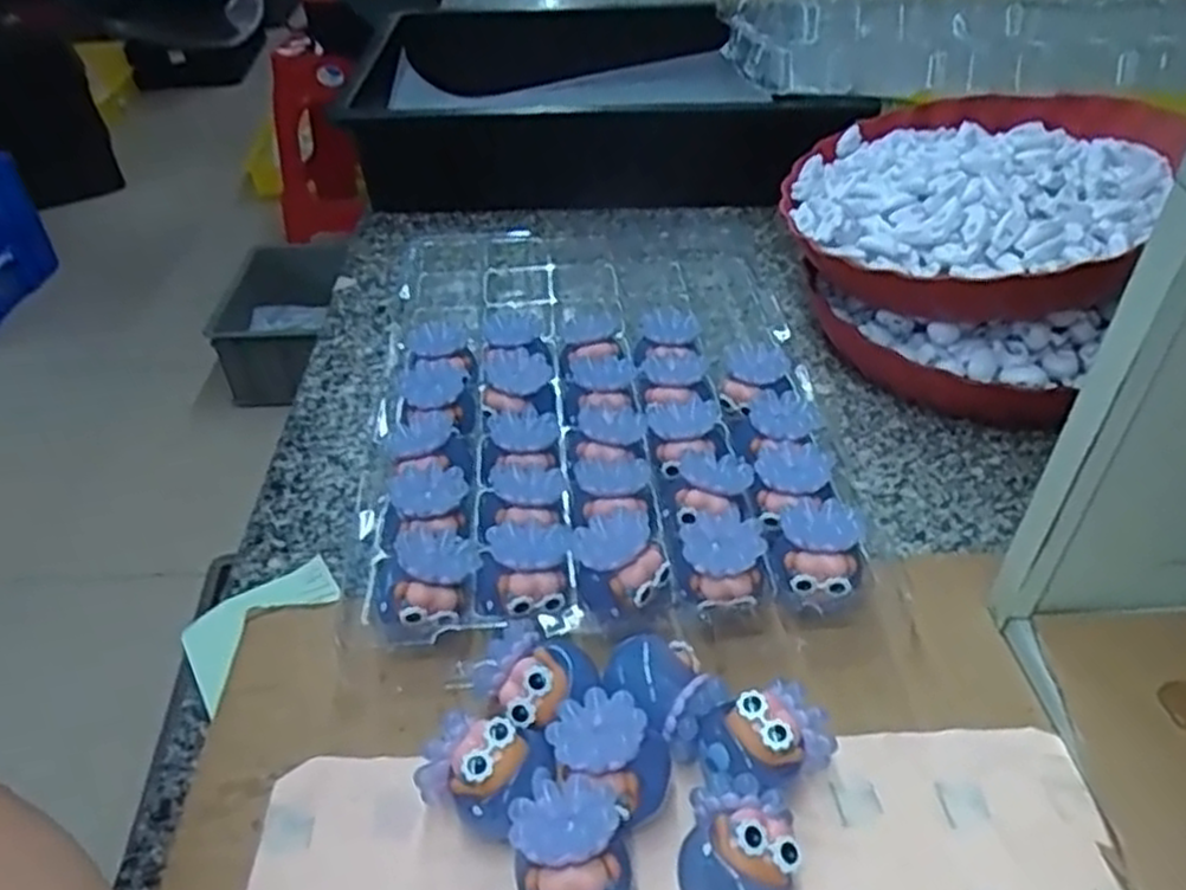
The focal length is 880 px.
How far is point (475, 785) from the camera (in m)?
0.322
